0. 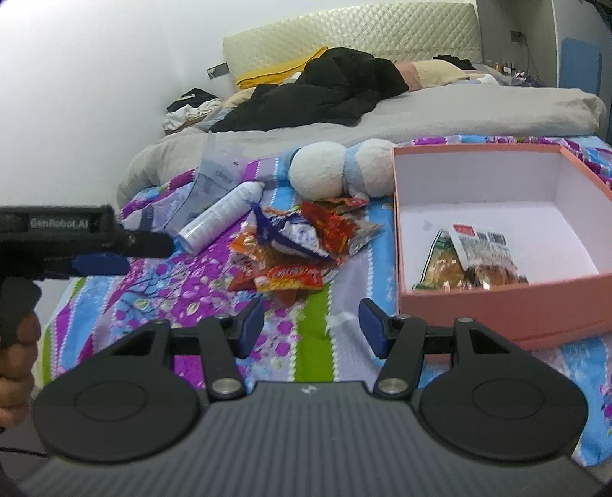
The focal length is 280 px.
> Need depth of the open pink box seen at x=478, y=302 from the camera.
around 19.5 centimeters
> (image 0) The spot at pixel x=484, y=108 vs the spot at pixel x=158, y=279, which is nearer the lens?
the spot at pixel x=158, y=279
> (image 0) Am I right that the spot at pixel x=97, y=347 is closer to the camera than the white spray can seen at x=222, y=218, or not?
yes
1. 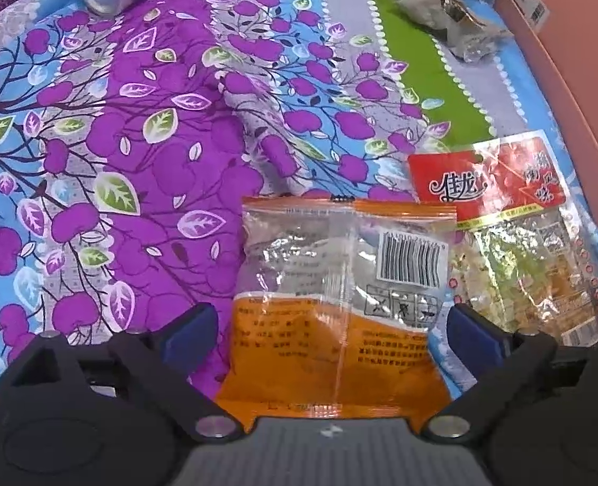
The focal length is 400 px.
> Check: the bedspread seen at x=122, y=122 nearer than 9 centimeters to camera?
no
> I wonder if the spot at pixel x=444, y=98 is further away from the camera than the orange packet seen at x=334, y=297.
yes
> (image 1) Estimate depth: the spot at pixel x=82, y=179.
around 18.8 centimeters
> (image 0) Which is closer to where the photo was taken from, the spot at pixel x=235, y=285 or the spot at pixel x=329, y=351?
the spot at pixel x=329, y=351
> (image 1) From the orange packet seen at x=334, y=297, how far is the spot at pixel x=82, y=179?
around 14.8 centimeters
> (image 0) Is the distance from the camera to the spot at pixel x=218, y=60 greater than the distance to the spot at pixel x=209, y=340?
yes
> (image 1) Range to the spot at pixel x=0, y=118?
around 17.9 centimeters
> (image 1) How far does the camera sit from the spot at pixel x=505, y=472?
around 4.7 centimeters
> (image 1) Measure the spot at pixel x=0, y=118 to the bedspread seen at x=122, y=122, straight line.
around 8.4 centimeters
